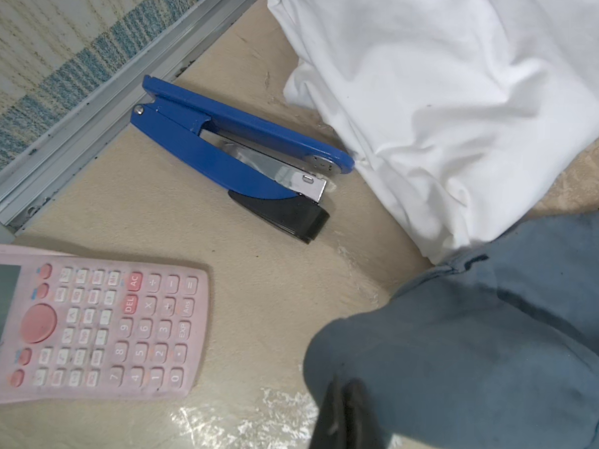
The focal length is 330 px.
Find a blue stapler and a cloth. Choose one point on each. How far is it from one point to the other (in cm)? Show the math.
Blue stapler: pixel (258, 159), depth ~ 22.9 cm
Cloth: pixel (480, 39), depth ~ 23.0 cm
Difference in the image plane ~ 17.1 cm
Depth difference = 23.0 - 22.9 = 0.1 cm
Straight-line distance = sqrt(difference in the image plane**2 + depth difference**2) = sqrt(17.1**2 + 0.1**2) = 17.1 cm
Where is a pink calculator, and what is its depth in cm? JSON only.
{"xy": [39, 324], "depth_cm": 19.6}
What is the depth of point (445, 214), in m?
0.217
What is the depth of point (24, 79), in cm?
24.7
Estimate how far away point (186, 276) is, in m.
0.219
